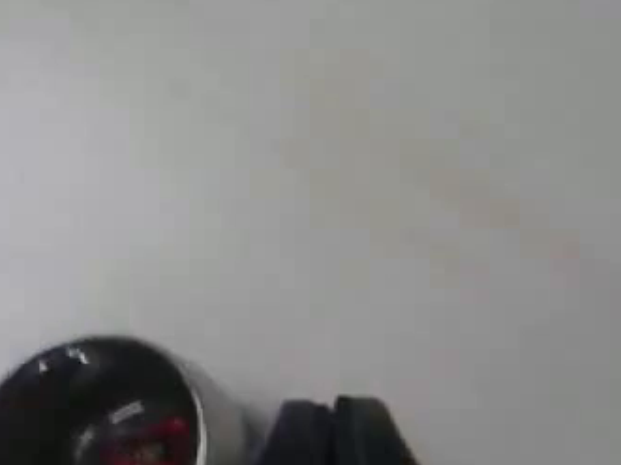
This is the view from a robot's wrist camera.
- How much farther than the surface at (229,458) is the surface at (291,57) from the camera (cm)? Just the number.
= 11.5
- what is distance between the surface at (173,12) and the surface at (229,458)
In cm, please. Just the number.
= 20.6
- please estimate depth for the surface at (68,254)
In cm, please. Just the number.
= 35.8
